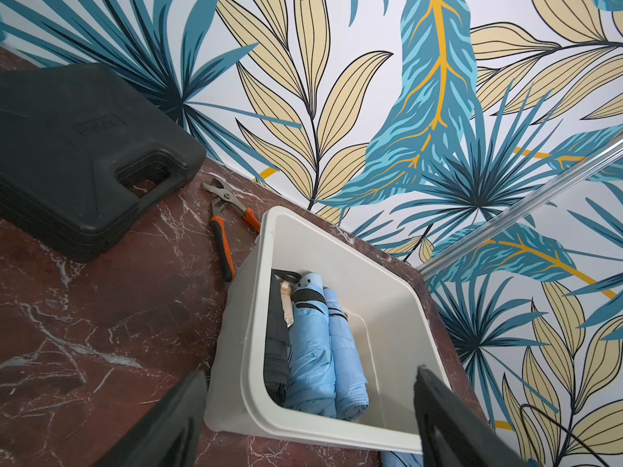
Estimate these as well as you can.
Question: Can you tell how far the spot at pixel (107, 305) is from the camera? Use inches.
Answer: About 10.7 inches.

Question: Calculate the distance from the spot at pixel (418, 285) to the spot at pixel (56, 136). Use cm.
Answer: About 88.6 centimetres.

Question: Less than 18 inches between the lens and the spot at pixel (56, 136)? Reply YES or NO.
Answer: YES.

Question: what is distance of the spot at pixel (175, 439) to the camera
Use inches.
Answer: About 3.0 inches.

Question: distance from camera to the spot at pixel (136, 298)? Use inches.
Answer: About 11.6 inches.

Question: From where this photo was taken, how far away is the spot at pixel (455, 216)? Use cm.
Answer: About 81.3 centimetres.

